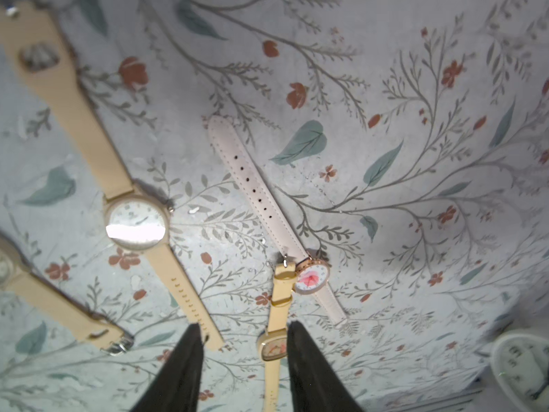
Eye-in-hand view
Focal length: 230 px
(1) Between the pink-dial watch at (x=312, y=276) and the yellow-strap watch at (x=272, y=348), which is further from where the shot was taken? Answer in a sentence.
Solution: My answer is the yellow-strap watch.
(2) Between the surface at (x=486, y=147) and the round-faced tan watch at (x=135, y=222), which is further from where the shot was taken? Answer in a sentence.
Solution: My answer is the surface at (x=486, y=147).
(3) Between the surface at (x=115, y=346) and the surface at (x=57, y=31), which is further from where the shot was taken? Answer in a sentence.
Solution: My answer is the surface at (x=115, y=346).
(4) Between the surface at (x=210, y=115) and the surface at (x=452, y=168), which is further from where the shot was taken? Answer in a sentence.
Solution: My answer is the surface at (x=452, y=168).
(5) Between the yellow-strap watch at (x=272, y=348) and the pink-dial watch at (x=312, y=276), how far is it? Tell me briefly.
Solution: 8.4 centimetres
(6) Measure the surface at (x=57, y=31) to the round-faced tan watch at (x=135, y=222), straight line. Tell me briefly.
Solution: Roughly 8.3 centimetres.
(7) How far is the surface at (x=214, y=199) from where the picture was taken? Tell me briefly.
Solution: 13.6 centimetres, roughly.
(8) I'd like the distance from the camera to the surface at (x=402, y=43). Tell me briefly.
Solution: 13.5 centimetres, roughly.
